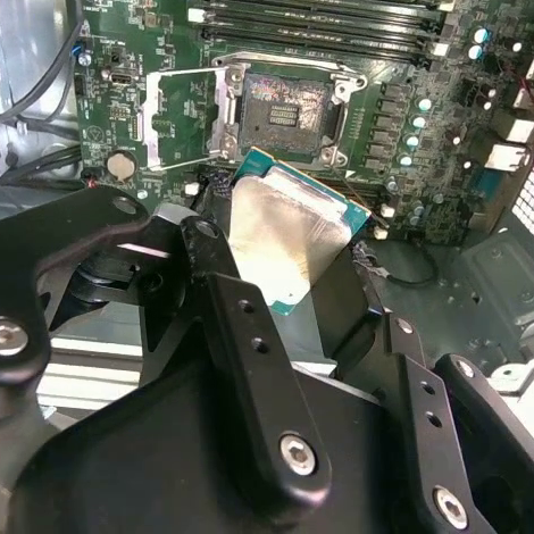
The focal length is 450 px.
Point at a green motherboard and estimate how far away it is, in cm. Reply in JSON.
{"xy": [370, 88], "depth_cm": 29.9}
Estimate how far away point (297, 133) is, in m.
0.315
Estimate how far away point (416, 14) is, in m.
0.271
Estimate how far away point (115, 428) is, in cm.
6.1
